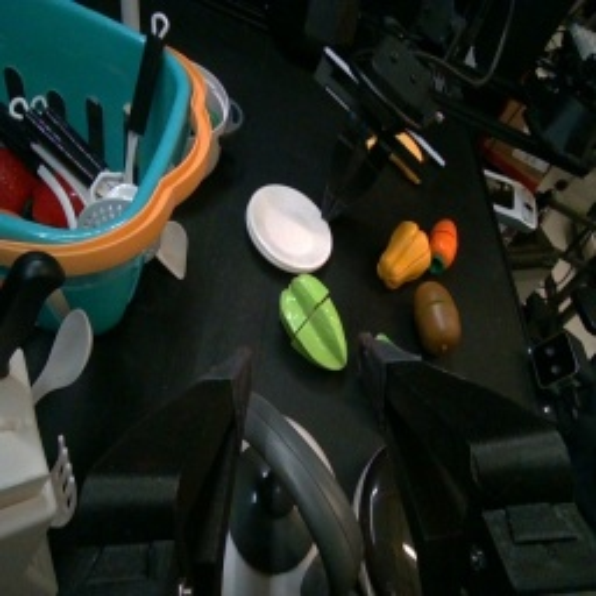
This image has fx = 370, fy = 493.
Query: Planning a pinch grasp: is the brown potato at (436, 310) narrower than the 70 mm finger gap? Return a boolean.
Result: True
